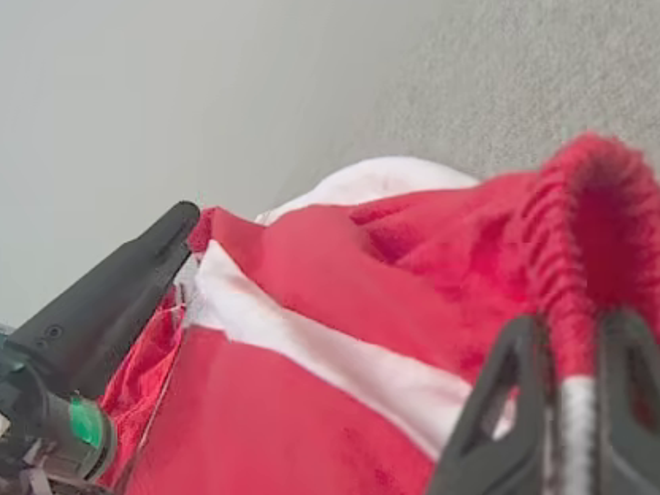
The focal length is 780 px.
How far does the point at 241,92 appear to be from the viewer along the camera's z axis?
2.643 ft

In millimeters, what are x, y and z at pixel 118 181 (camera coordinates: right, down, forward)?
(-215, -71, 921)

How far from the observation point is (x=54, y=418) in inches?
11.86

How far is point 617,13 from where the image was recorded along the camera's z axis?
0.160 meters

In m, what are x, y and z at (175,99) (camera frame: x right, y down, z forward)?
(-0.143, -0.145, 0.821)

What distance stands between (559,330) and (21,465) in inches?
9.80

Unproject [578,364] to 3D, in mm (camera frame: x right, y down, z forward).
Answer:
(27, 13, 83)

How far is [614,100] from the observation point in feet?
0.484

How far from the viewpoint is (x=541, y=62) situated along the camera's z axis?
0.186 meters

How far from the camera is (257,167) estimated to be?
2.848 ft

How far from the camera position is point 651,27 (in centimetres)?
14.5

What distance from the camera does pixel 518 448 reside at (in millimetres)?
74

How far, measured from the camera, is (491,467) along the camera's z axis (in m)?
0.072
